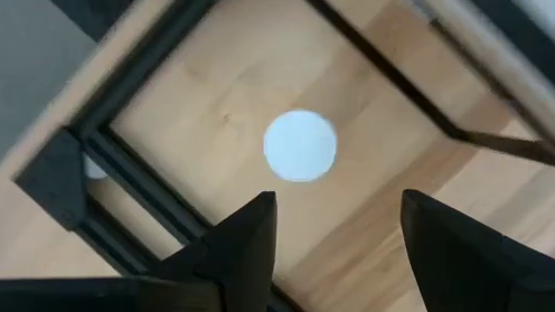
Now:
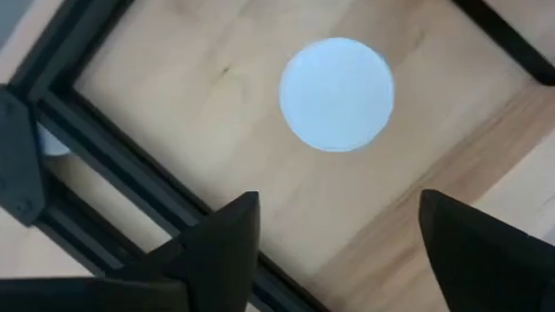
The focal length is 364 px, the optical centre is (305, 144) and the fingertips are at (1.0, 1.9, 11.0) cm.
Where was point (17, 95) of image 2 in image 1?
[72, 133]
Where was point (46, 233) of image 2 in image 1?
[82, 237]
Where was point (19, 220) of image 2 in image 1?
[63, 226]
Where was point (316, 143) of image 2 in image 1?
[285, 176]
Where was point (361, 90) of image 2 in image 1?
[314, 145]
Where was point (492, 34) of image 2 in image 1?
[417, 101]
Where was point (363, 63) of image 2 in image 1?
[315, 128]
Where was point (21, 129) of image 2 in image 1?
[72, 158]
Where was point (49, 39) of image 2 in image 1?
[99, 94]
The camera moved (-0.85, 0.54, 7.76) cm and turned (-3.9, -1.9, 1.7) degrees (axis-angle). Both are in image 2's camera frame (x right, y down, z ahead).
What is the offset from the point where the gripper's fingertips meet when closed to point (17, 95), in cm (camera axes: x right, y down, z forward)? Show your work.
In image 1: (72, 133)
Lens distortion: small
With the camera's turn undone = (72, 133) rotated by (3.9, 1.9, -1.7) degrees = (87, 115)
Shift in x = 87 − 17 = 70 px
Pixels from centre = 87 − 305 = -218 px
Depth = (focal length × move right − pixels from centre × move ahead) ÷ shift = (364 × (-0.85) − (-218) × 7.76) ÷ 70 = (-309.4 − (-1691.68)) ÷ 70 = 1382.28 ÷ 70 = 19.7 cm
Right of the camera ≈ -15.9 cm
Down from the camera ≈ -2.7 cm
Offset = (right, down, depth) − fingertips = (-15.9, -2.7, 19.7) − (1.0, 1.9, 11.0) = (-16.9, -4.6, 8.7) cm
Between the fingers? no
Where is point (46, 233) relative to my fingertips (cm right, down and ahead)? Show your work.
In image 1: (82, 237)
Lens distortion: small
With the camera's turn undone = (82, 237) rotated by (3.9, 1.9, -1.7) degrees = (104, 216)
Shift in x = 104 − 46 = 58 px
Pixels from centre = 104 − 305 = -201 px
Depth = (focal length × move right − pixels from centre × move ahead) ÷ shift = (364 × (-0.85) − (-201) × 7.76) ÷ 58 = (-309.4 − (-1559.76)) ÷ 58 = 1250.36 ÷ 58 = 21.6 cm
Right of the camera ≈ -15.6 cm
Down from the camera ≈ 5.4 cm
Offset = (right, down, depth) − fingertips = (-15.6, 5.4, 21.6) − (1.0, 1.9, 11.0) = (-16.6, 3.5, 10.6) cm
Between the fingers? no
